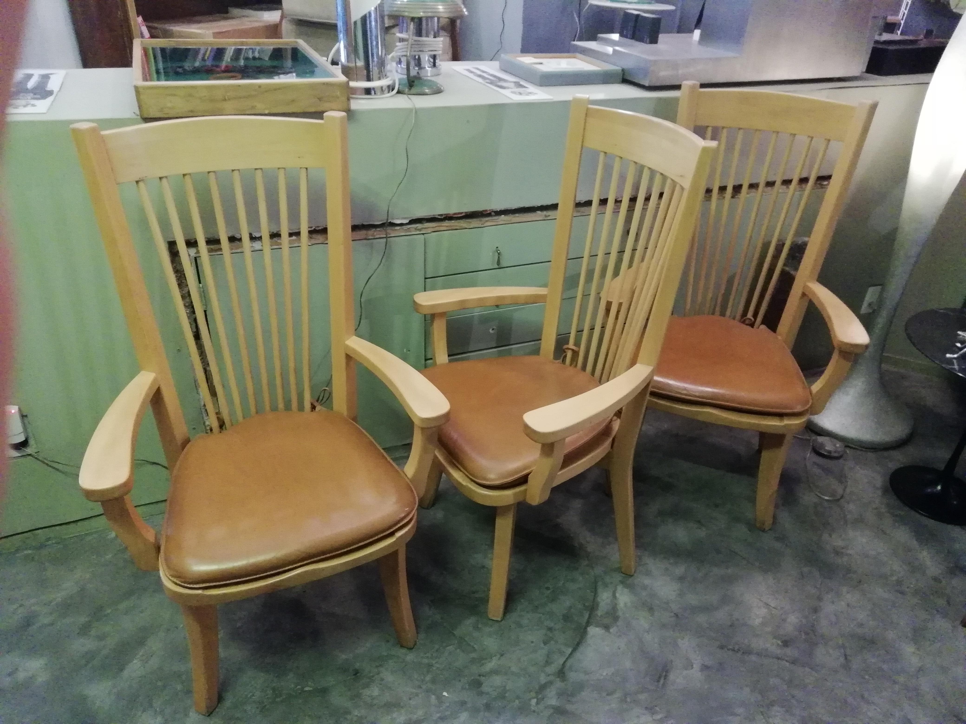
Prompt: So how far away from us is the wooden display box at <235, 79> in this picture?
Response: 180.3 cm

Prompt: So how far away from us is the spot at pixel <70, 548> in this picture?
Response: 213.6 cm

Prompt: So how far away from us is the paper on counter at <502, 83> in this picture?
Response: 221.0 cm

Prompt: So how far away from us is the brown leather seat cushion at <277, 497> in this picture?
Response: 164.4 cm

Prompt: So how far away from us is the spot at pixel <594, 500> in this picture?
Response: 236.6 cm

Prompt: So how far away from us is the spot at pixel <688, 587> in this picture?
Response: 210.1 cm

